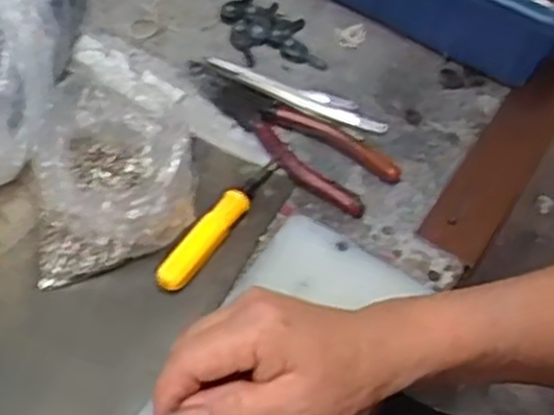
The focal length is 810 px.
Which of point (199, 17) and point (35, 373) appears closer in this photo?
point (35, 373)

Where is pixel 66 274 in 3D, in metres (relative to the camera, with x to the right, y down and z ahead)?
(-0.113, 0.036, 0.430)

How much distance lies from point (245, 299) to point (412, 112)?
22.4 cm

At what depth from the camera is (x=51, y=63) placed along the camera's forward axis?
0.460m

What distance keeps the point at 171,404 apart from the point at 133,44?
0.919 ft

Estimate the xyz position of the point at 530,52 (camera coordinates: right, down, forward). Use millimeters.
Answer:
(153, -93, 496)

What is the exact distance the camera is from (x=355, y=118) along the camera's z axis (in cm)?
51.9

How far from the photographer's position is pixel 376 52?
0.556 m

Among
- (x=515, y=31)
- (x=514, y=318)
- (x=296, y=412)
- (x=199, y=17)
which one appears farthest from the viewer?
(x=199, y=17)

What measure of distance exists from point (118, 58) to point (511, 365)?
0.312m

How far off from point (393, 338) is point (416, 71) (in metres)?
0.242

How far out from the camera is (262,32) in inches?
21.72

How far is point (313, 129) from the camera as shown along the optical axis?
51.0cm

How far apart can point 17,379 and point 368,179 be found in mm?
233

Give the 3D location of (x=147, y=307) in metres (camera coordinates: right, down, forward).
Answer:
(-0.070, 0.053, 0.434)

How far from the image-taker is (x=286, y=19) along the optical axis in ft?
1.869

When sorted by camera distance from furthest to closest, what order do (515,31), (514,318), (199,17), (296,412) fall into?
(199,17), (515,31), (514,318), (296,412)

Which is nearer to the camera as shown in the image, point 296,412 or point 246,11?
point 296,412

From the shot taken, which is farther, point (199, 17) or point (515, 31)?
point (199, 17)

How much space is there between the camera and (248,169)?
19.29 inches

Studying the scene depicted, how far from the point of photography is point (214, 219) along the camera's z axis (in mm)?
447

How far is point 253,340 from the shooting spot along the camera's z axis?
1.117 ft
